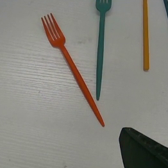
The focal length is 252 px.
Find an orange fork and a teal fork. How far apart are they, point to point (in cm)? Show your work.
Orange fork: pixel (70, 67), depth ≈ 35.3 cm
Teal fork: pixel (100, 42), depth ≈ 36.2 cm
Gap in the image plane ≈ 5.8 cm
Depth gap = 36.2 - 35.3 = 0.9 cm
Straight-line distance = √(gap in the image plane² + depth gap²) = √(5.8² + 0.9²) = 5.9 cm
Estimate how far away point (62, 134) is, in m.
0.340
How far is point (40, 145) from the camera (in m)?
0.337
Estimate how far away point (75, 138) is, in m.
0.338
